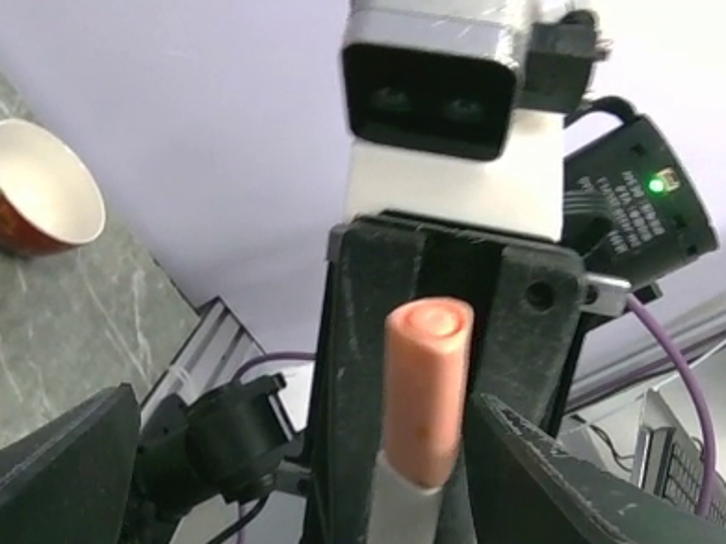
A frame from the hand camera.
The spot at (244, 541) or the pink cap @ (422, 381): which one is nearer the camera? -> pink cap @ (422, 381)
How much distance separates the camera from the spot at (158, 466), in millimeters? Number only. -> 552
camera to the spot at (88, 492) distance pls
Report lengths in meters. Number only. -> 0.118
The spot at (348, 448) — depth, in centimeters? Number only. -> 16.7
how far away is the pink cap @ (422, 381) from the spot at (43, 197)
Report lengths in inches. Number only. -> 23.1
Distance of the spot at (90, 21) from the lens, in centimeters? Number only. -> 73.6
